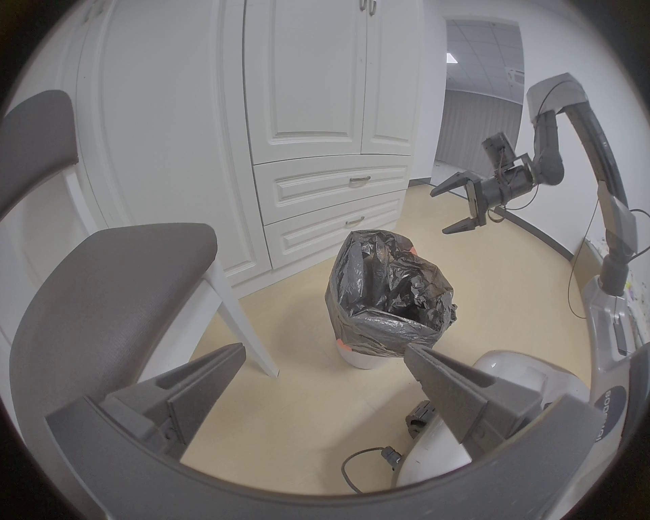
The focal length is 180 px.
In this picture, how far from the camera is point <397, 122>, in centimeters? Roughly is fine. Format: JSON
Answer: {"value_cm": 59}
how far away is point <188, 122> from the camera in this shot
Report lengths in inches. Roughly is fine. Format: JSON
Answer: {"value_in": 10}
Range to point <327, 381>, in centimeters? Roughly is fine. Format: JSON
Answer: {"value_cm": 41}
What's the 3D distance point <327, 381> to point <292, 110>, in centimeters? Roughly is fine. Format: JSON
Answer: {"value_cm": 73}
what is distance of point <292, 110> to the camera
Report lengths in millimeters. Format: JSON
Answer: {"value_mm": 373}
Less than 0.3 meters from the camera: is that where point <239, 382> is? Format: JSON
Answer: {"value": false}
